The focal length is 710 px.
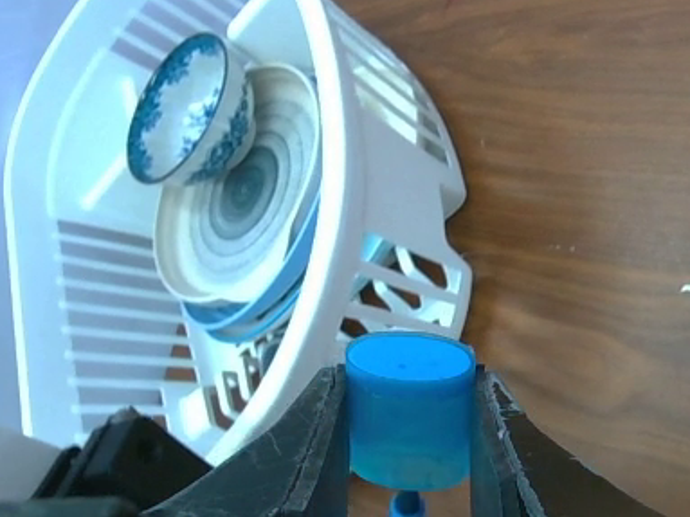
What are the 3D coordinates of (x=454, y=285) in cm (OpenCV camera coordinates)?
(6.7, 1.6, 42.5)

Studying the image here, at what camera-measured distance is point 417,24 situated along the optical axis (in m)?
0.542

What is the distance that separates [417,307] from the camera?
0.425 meters

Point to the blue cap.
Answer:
[408,388]

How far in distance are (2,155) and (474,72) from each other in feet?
1.270

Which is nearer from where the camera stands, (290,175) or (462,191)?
(462,191)

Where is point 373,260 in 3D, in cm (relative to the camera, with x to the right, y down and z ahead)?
(1.7, 0.1, 39.2)

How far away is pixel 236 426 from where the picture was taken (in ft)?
1.083

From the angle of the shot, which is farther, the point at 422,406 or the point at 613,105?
the point at 613,105

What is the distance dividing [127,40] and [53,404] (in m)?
0.291

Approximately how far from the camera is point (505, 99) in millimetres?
467

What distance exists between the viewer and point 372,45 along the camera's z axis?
1.543 feet

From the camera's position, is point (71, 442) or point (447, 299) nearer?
point (447, 299)

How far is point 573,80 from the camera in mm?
432

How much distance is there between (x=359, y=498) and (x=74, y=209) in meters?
0.338

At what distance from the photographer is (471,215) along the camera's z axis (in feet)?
1.529

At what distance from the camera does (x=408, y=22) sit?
21.62 inches

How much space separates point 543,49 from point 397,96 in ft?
0.336
